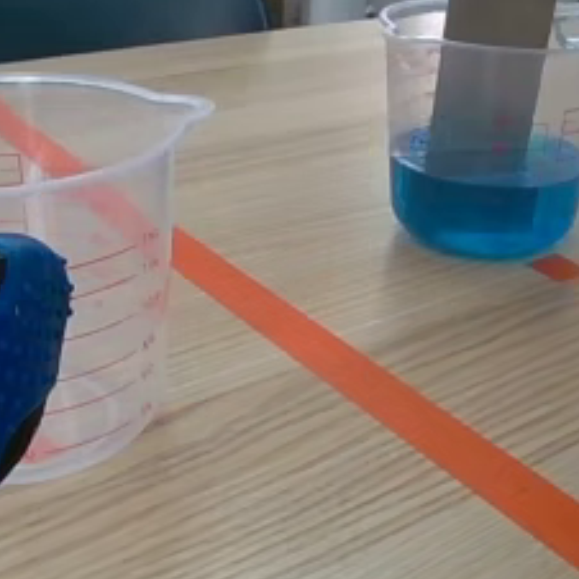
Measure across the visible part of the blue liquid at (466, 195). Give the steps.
Actual size ≈ 7.2 cm
Edge pixels: (393, 190), (577, 204)
Apparent size = sqrt((577 - 393)^2 + (204 - 190)^2) = 185 px
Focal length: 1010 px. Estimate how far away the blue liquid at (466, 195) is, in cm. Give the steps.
Depth = focal length * actual size / apparent size = 1010 * 7.2 / 185 = 39.3 cm
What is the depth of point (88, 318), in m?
0.240
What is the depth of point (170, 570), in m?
0.235
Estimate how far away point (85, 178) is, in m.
0.215
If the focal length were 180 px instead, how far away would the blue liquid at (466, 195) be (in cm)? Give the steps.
Depth = focal length * actual size / apparent size = 180 * 7.2 / 185 = 7.0 cm
